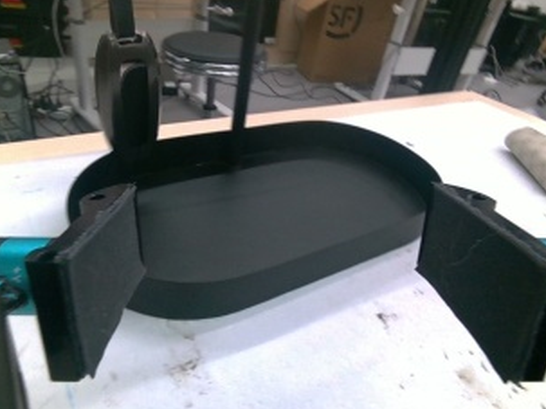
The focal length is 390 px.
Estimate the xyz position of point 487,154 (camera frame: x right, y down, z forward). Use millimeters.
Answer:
(251, -59, 475)

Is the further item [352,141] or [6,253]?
[352,141]

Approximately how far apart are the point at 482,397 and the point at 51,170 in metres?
0.330

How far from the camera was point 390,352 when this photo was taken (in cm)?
22.1

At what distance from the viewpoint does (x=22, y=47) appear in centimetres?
217.8

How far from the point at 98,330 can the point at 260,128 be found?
11.94 inches

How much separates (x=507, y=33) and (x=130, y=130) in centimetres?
429.4

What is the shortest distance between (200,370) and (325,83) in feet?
9.250

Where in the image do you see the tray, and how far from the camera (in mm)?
(274, 218), 303 mm

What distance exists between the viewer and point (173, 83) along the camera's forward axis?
2113 mm

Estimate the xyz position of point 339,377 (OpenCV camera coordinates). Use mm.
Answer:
(34, 89, 203)

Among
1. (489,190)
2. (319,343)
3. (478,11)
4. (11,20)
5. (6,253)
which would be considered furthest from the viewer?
(11,20)

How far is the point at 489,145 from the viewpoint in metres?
0.500

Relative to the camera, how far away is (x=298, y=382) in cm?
19.6

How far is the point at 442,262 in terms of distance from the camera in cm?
9.8

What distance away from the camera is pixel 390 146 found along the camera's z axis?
384mm

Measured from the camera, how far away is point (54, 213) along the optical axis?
0.265 m

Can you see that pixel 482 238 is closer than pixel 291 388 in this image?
Yes
